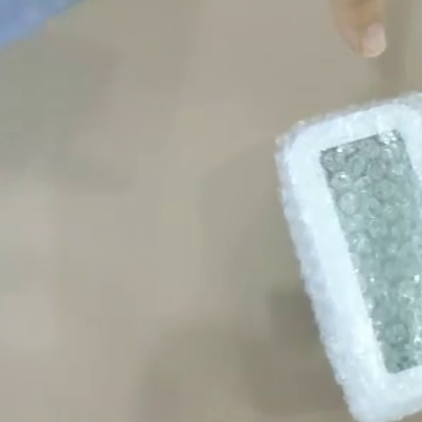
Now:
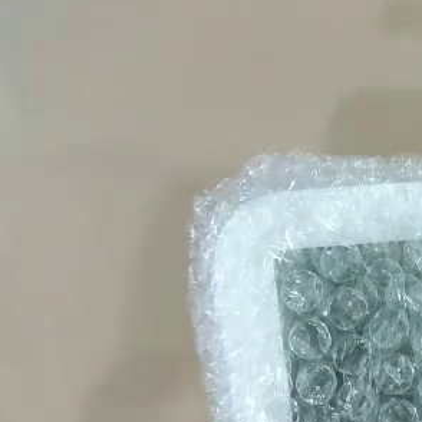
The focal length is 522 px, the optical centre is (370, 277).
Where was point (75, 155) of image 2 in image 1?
[66, 250]
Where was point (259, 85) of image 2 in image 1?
[213, 148]
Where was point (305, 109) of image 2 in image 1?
[257, 160]
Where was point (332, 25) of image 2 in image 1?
[263, 81]
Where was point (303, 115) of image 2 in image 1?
[257, 165]
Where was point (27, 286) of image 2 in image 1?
[44, 382]
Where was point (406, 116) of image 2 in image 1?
hidden
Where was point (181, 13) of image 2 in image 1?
[134, 103]
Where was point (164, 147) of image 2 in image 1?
[142, 223]
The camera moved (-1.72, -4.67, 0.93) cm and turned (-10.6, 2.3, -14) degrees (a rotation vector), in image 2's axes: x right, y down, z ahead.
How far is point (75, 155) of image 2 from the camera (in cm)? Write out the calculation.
Match in image 1: (66, 250)
Lens distortion: too large to triangulate
Estimated depth: about 26.2 cm
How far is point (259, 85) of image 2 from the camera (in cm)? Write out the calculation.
Match in image 1: (213, 148)
Lens distortion: too large to triangulate
Estimated depth: about 25.2 cm
